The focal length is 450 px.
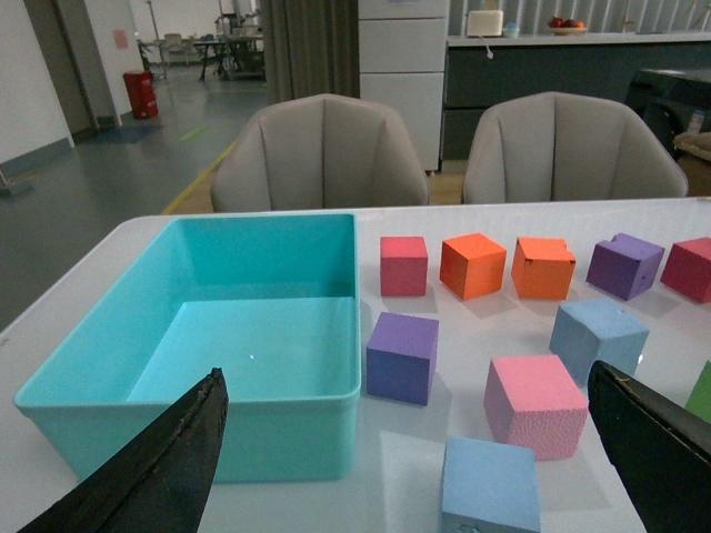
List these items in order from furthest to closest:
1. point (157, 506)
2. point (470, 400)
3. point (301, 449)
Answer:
point (470, 400), point (301, 449), point (157, 506)

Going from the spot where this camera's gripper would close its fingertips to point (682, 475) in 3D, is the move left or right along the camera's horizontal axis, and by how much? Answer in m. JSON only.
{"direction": "right", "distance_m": 0.047}

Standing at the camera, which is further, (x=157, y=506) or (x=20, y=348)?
(x=20, y=348)

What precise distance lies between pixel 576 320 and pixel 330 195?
719 millimetres

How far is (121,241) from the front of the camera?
29.98 inches

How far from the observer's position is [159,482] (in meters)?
0.07

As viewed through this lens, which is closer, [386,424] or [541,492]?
[541,492]

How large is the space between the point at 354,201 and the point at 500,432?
742 millimetres

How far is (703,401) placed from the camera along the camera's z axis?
376 millimetres

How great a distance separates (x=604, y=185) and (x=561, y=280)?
0.61m

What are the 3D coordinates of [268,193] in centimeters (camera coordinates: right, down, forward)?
(-20.2, -18.5, 103.2)

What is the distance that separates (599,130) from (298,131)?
0.69 meters

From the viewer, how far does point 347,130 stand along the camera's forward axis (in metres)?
1.01

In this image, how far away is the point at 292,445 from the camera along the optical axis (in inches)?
12.72

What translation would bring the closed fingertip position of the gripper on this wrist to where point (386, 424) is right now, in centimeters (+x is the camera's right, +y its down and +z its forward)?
(1.9, 11.7, 30.2)

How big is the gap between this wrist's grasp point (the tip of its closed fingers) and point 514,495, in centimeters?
22.8

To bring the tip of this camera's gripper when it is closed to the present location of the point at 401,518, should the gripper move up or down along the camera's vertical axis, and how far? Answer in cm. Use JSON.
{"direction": "down", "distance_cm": 16.1}

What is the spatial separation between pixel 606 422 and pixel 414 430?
323 millimetres

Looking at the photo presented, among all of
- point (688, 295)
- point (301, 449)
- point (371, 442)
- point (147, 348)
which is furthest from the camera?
point (688, 295)

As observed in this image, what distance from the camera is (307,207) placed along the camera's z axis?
1.06 metres

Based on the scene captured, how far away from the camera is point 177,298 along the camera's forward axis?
1.827 ft

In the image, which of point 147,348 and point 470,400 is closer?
point 470,400

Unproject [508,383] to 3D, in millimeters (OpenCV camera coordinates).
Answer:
(124, 89, 358)

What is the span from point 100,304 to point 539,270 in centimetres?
48.1

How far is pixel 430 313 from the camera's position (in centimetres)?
55.4

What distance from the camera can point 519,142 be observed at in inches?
39.94

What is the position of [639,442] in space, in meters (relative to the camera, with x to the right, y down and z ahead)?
(0.054, 0.032, 0.084)
